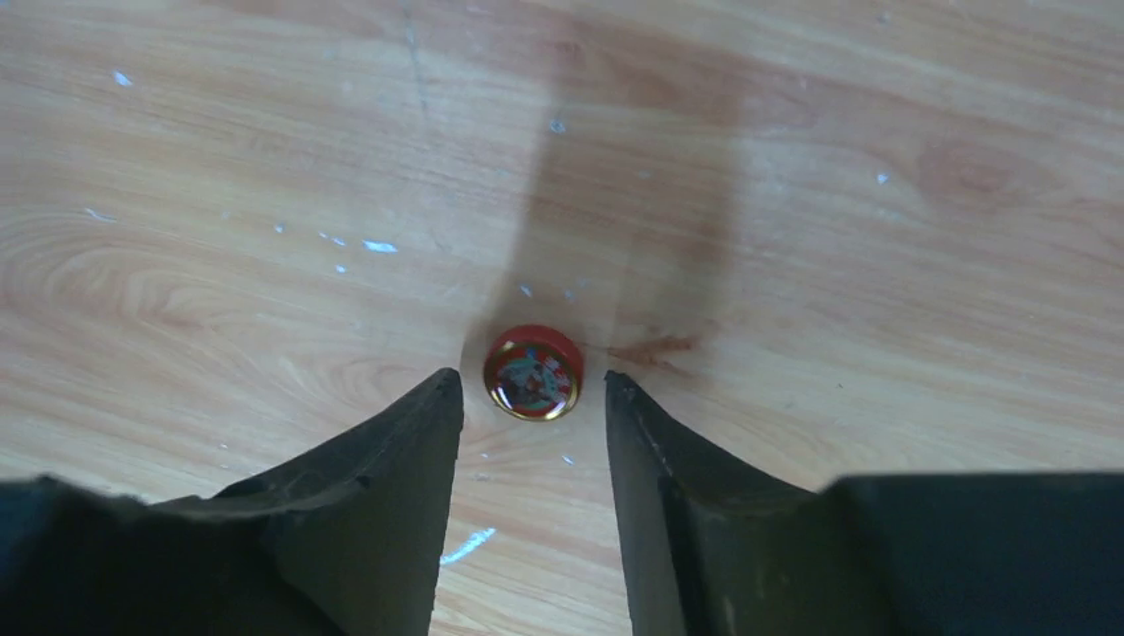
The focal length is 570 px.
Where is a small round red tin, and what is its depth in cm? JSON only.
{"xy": [533, 372], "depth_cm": 14.3}
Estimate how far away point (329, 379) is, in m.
0.16
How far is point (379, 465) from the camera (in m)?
0.09
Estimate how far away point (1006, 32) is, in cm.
10.4
